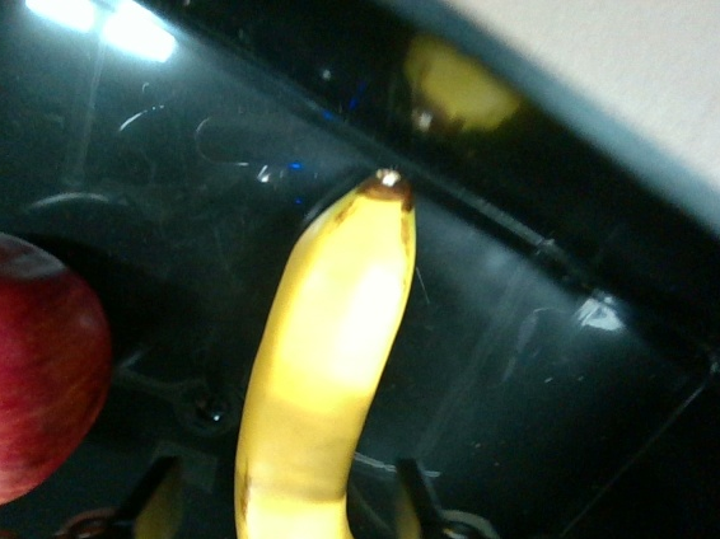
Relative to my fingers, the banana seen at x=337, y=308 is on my right.
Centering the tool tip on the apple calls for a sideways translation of 5.8 centimetres left.
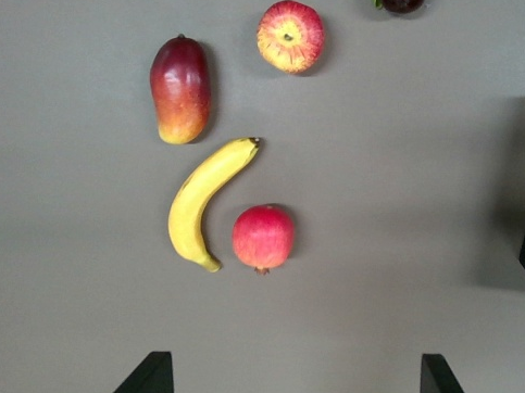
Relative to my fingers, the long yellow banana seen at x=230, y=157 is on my left.
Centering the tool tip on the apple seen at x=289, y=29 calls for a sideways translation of 2.5 centimetres left.
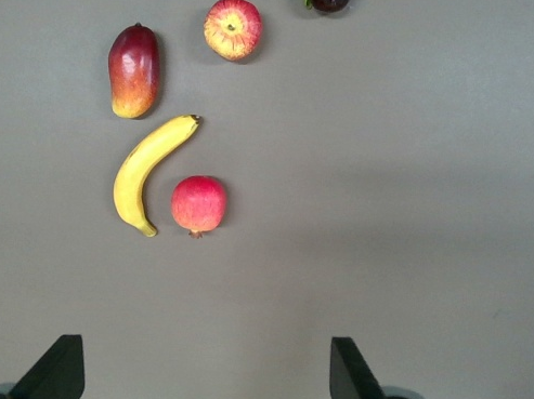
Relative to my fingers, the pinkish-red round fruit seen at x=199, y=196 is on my left.
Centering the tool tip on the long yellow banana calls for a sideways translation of 6.9 centimetres left.
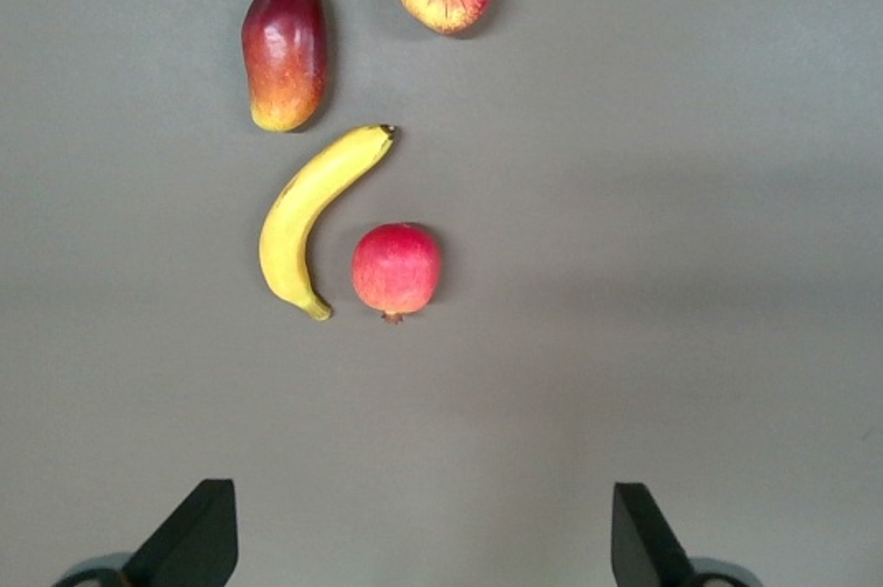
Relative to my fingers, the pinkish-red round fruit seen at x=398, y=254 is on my left.
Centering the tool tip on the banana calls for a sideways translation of 10.9 centimetres left.
